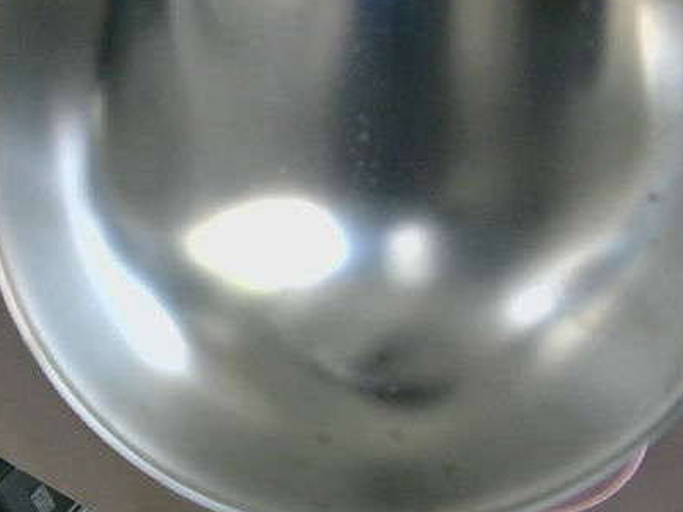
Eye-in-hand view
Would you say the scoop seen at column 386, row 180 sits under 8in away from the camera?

yes

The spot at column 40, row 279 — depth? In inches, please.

I'd estimate 5in.

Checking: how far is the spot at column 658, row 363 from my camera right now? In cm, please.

13cm.

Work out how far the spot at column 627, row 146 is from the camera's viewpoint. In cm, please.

About 14cm.

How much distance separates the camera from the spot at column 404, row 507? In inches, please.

Depth: 4in.

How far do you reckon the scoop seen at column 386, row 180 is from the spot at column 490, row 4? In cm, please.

~3cm

